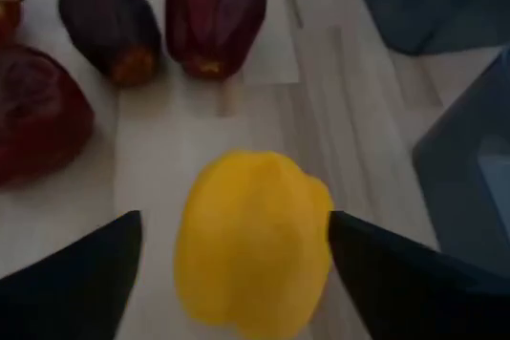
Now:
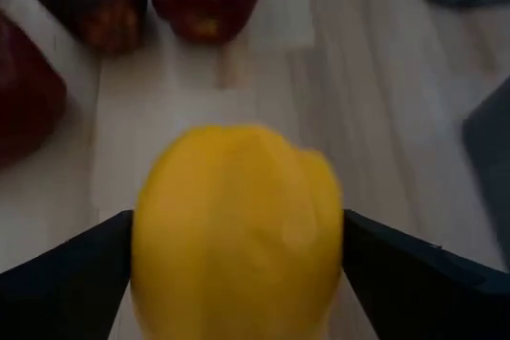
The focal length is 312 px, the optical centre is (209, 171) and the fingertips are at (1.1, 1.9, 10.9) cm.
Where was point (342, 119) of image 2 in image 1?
[319, 141]
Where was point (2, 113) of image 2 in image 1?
[48, 136]
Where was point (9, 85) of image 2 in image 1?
[56, 116]
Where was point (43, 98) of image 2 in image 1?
[78, 124]
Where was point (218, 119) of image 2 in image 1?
[218, 141]
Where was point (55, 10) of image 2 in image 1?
[86, 54]
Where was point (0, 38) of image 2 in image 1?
[52, 80]
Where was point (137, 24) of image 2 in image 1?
[152, 64]
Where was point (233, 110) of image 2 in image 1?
[231, 133]
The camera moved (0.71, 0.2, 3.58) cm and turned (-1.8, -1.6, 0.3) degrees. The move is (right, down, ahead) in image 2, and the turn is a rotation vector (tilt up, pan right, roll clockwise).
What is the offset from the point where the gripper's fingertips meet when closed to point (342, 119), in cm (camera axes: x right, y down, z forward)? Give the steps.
In image 1: (319, 141)
Lens distortion: small
Corrected for the turn = (319, 141) rotated by (1.8, 1.6, -0.3) degrees = (329, 130)
Shift in x = 329 − 342 = -13 px
Pixels from centre = 329 − 209 = 120 px
Depth = (focal length × move right − pixels from centre × move ahead) / shift = (312 × 0.71 − 120 × 3.58) / (-13) = (221.52 − 429.6) / (-13) = -208.08 / (-13) = 16.0 cm
Right of the camera = (x − centre x) × depth / focal length = (342 − 209) × 16.0 / 312 = 6.8 cm
Down from the camera = (y − centre y) × depth / focal length = (119 − 171) × 16.0 / 312 = -2.7 cm
Offset = (right, down, depth) − fingertips = (6.8, -2.7, 16.0) − (1.1, 1.9, 10.9) = (5.7, -4.6, 5.1) cm
Is that point where the fingertips would close? no
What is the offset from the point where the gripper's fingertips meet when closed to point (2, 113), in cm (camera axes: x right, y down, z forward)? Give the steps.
In image 1: (48, 136)
Lens distortion: small
Corrected for the turn = (48, 136) rotated by (1.8, 1.6, -0.3) degrees = (58, 127)
Shift in x = 58 − 2 = 56 px
Pixels from centre = 58 − 209 = -151 px
Depth = (focal length × move right − pixels from centre × move ahead) / shift = (312 × 0.71 − (-151) × 3.58) / 56 = (221.52 − (-540.58)) / 56 = 762.1 / 56 = 13.6 cm
Right of the camera = (x − centre x) × depth / focal length = (2 − 209) × 13.6 / 312 = -9.0 cm
Down from the camera = (y − centre y) × depth / focal length = (113 − 171) × 13.6 / 312 = -2.5 cm
Offset = (right, down, depth) − fingertips = (-9.0, -2.5, 13.6) − (1.1, 1.9, 10.9) = (-10.1, -4.4, 2.7) cm
Is that point where the fingertips would close? no
